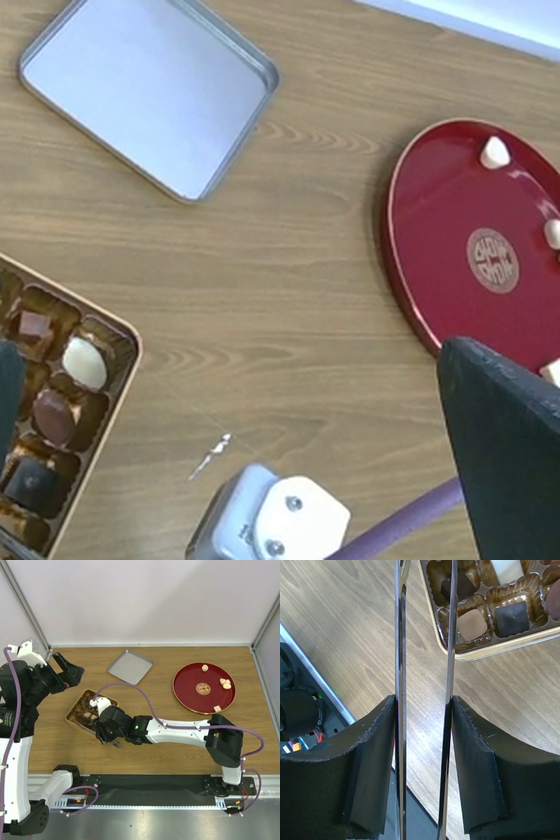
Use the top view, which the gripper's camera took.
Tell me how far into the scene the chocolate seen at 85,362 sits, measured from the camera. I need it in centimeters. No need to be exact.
50 centimeters.
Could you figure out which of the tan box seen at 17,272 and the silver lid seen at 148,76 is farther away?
The silver lid.
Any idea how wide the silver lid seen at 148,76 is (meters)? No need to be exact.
0.19 meters.
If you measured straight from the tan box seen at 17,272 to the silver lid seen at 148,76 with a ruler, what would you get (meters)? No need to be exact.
0.25 meters.
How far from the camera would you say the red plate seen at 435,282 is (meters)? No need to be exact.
0.71 meters.
